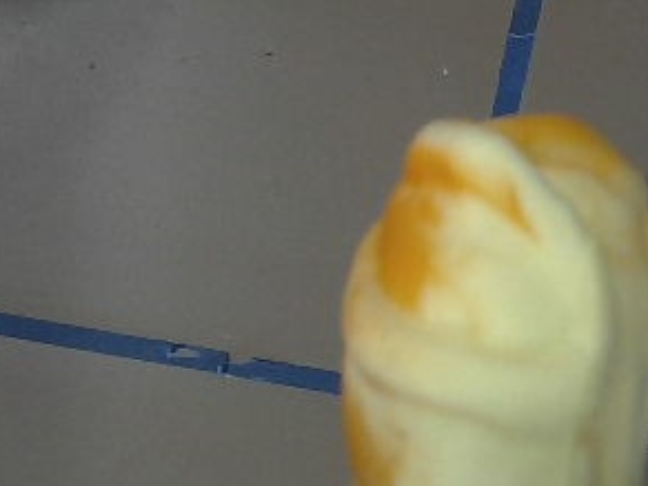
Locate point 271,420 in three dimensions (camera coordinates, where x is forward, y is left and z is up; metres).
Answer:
(0.436, 0.021, -0.073)

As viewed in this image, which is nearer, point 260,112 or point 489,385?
point 489,385

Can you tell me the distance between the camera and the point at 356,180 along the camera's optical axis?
1.320ft

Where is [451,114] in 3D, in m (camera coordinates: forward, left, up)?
(0.392, -0.049, 0.049)

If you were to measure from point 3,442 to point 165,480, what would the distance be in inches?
2.69

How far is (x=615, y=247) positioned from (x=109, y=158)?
0.934ft

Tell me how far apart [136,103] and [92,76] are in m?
0.019

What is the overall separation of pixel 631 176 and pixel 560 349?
33mm

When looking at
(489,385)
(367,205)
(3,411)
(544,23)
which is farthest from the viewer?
(3,411)

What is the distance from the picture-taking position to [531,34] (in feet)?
1.248

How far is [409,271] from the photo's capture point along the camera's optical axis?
0.159 meters

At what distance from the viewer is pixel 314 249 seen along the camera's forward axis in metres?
0.412

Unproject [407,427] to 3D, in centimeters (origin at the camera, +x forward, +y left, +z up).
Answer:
(15.5, -1.2, -2.7)

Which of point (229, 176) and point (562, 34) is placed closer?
point (562, 34)

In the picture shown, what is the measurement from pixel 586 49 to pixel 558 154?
0.782 feet

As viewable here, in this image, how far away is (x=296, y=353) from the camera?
0.426m

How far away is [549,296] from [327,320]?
0.274m

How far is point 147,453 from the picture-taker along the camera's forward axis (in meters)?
0.444

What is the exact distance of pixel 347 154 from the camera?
0.399 meters

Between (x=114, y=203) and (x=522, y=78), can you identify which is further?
(x=114, y=203)

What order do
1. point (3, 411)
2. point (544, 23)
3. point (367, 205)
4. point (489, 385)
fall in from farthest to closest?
point (3, 411) > point (367, 205) > point (544, 23) > point (489, 385)

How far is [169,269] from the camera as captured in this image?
0.418 m

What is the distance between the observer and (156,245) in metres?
0.416
